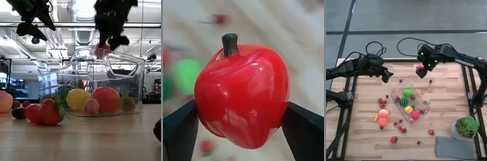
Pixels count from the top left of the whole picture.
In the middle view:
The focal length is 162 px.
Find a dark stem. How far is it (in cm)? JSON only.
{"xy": [229, 42], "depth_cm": 9.0}
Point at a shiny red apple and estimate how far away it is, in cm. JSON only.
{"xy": [242, 94], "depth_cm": 8.1}
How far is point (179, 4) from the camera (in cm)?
33.3
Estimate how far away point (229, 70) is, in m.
0.084
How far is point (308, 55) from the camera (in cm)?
28.2
